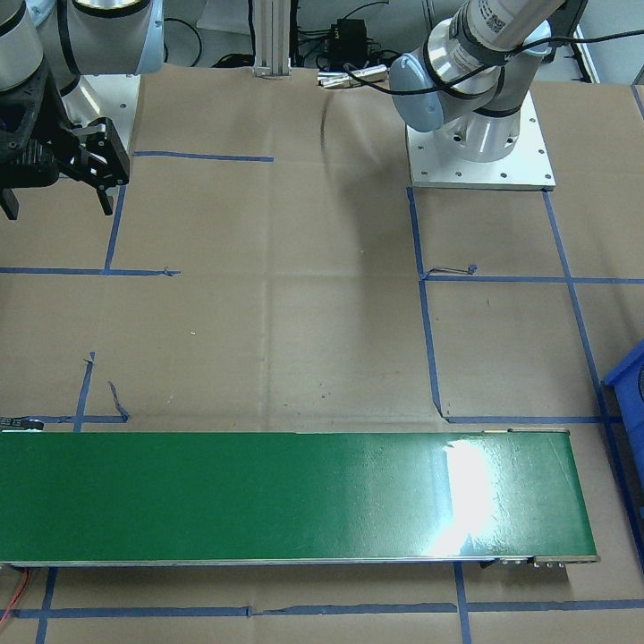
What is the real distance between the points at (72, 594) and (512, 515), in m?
0.53
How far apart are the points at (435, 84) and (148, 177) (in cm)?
49.3
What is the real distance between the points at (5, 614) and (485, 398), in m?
0.66
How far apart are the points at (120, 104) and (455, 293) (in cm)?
69.0
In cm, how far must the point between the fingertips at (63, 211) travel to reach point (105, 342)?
31.8
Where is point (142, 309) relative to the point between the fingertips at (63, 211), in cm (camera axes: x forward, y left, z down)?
31.0, 0.6, 8.9
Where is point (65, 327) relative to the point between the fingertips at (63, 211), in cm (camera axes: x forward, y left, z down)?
28.6, 11.2, 11.7
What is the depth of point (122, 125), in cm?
109.7
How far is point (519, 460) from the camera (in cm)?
77.1
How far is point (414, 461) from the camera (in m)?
0.77
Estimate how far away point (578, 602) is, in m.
0.76
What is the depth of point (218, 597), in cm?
74.0
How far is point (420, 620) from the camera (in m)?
0.74
